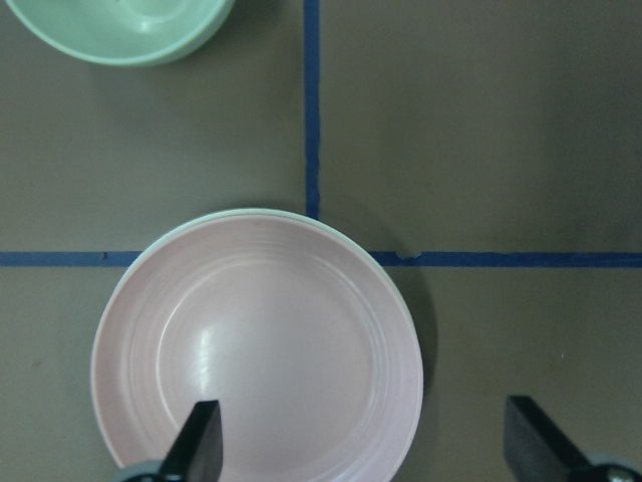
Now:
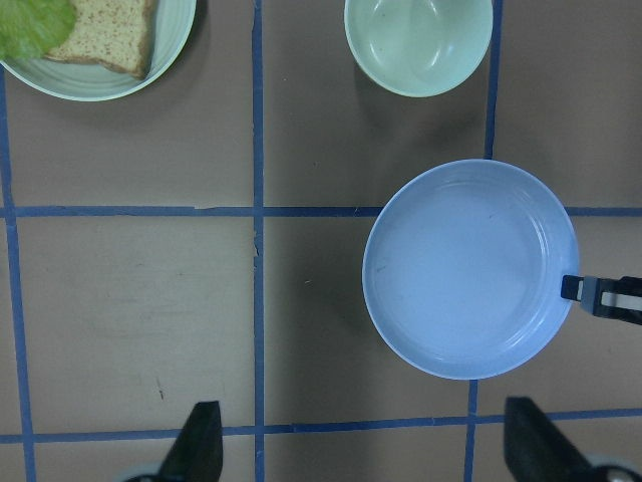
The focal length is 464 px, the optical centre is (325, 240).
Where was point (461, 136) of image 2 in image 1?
[267, 136]
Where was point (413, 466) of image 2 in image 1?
out of view
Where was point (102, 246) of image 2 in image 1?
out of view
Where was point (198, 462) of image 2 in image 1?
on the gripper
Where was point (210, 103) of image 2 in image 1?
out of view
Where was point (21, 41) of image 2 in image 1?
out of view
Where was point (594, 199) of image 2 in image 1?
[503, 239]
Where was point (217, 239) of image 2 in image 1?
out of view
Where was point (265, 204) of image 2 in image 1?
out of view
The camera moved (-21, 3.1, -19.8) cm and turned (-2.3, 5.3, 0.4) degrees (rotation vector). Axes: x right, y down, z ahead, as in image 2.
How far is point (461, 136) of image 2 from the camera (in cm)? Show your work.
In image 1: (267, 136)
Lens distortion: small
With the camera's turn undone = (267, 136) rotated by (2.3, -5.3, -0.4) degrees = (221, 115)
Parallax in x = 221 - 461 = -240 px
Pixels from centre = 221 - 325 = -104 px
Depth = (focal length × move right - pixels from centre × move ahead) / parallax = (464 × (-21) - (-104) × (-19.8)) / (-240) = (-9744 - 2059.2) / (-240) = -11803.2 / (-240) = 49.2 cm
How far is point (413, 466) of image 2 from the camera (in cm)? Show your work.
In image 1: out of view, so can't triangulate
Depth ≈ 53.9 cm
